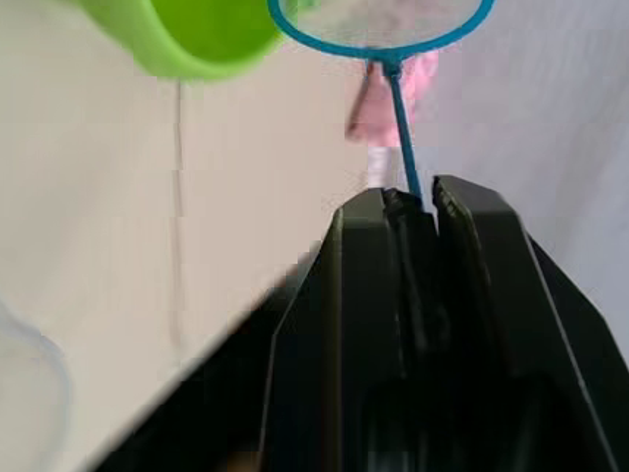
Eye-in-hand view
What depth does the camera see point (625, 225) at?
(1) 22 cm
(2) 39 cm
(3) 69 cm
(3)
What depth does the camera see point (200, 182) at?
(1) 86 cm
(2) 42 cm
(3) 10 cm
(4) 20 cm
(2)
What depth does the camera see point (390, 233) at?
(1) 13 cm
(2) 4 cm
(3) 24 cm
(4) 7 cm
(4)
